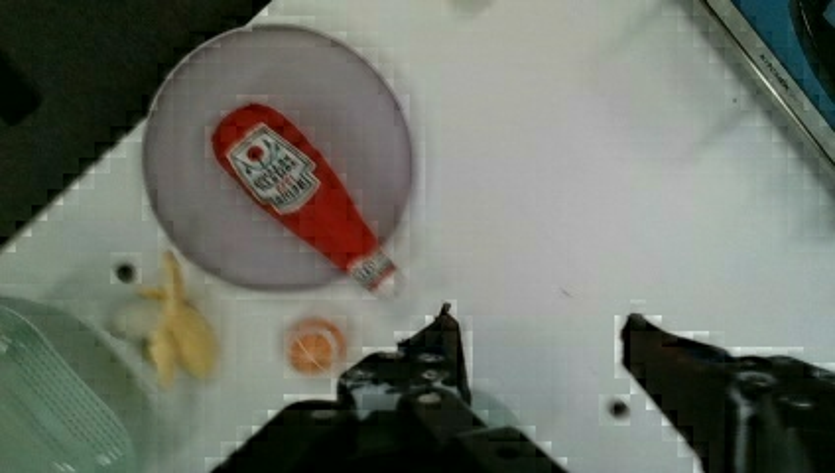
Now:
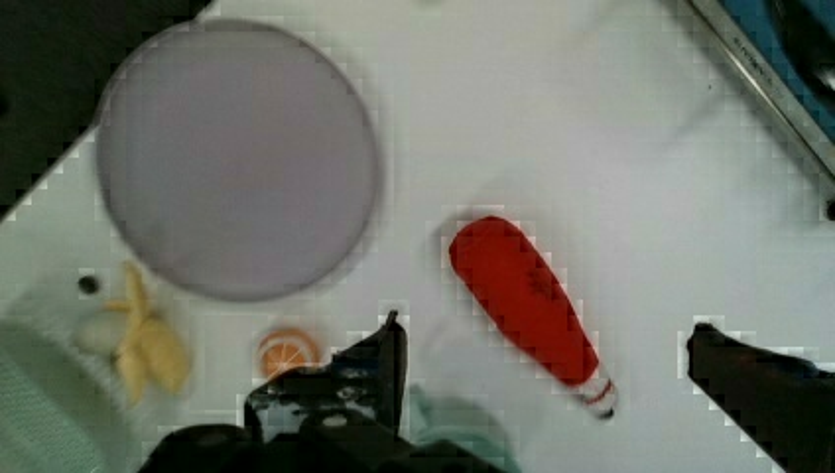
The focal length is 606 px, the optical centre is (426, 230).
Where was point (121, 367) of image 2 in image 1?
[152, 352]
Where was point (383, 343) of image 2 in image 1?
on the gripper
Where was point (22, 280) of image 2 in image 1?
[63, 267]
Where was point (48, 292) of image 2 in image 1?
[87, 279]
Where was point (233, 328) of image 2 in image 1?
[258, 317]
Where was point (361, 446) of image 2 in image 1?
on the gripper
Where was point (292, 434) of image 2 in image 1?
on the gripper
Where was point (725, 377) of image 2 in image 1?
on the gripper
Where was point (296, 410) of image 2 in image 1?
on the gripper
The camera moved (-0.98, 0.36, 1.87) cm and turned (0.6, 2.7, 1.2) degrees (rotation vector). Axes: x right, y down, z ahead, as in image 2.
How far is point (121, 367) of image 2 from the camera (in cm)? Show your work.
In image 1: (152, 352)
Lens distortion: small
Without the rotation = (152, 352) rotated by (-0.6, -2.7, -1.2) degrees = (119, 368)
Shift in x = 119 - 121 = -2 px, too small to triangulate
Depth by eye: about 52.5 cm
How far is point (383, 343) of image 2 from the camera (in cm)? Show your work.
In image 1: it moves with the camera, so can't triangulate
Depth by eye: about 13.6 cm
